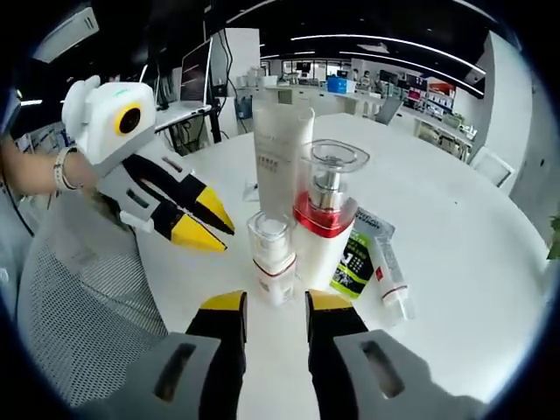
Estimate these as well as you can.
(1) Q: distance between the point at (x=332, y=290) and the point at (x=355, y=296)? Report lengths in cm. Write numbers in words.
Solution: three centimetres
(2) Q: distance between the point at (x=315, y=242) and the point at (x=311, y=56)? Report lengths in cm. Write numbers in words.
Solution: six hundred twenty-three centimetres
(3) Q: distance between the point at (x=395, y=80) and the point at (x=185, y=175)? Report lengths in cm. Write numbers in words.
Solution: five hundred thirty-seven centimetres
(4) quick q: the point at (x=395, y=80) under 100 centimetres from the cam?
Solution: no
